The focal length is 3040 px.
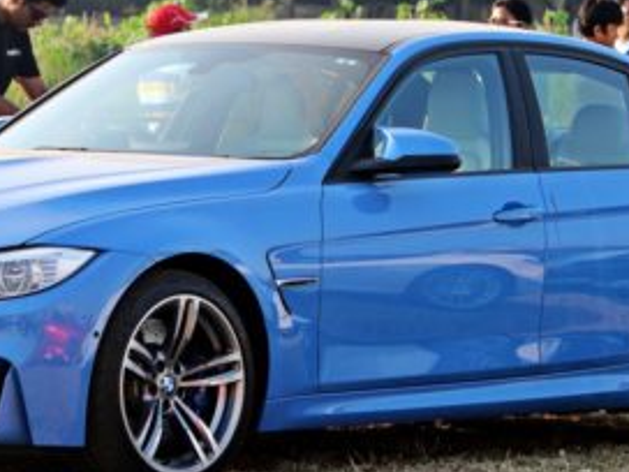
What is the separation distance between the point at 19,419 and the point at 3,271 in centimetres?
44

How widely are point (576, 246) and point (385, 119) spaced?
839mm

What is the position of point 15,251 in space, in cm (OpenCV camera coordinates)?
(-88, 4, 889)

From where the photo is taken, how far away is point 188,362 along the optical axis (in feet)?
30.4

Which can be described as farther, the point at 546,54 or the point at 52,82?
the point at 52,82

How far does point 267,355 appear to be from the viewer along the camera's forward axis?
9.38 meters

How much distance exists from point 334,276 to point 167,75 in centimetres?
123

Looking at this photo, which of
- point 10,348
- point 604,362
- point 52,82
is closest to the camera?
point 10,348

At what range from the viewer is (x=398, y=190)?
9754 millimetres

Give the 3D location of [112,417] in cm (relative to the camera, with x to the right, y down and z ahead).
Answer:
(-60, 54, 900)

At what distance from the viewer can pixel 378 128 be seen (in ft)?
31.9

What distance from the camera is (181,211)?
9.17 m

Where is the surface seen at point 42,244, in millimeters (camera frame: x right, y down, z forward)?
(-797, 24, 8915)

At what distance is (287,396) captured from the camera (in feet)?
31.1

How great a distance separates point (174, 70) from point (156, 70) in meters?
0.13

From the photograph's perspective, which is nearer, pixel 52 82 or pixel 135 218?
pixel 135 218

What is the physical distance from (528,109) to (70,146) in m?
1.57

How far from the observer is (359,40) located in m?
10.2

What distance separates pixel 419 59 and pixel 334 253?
37.1 inches

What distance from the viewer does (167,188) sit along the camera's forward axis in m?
9.24

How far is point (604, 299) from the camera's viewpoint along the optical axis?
1039 cm

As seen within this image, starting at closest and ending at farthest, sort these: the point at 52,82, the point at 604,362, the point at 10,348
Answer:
the point at 10,348
the point at 604,362
the point at 52,82
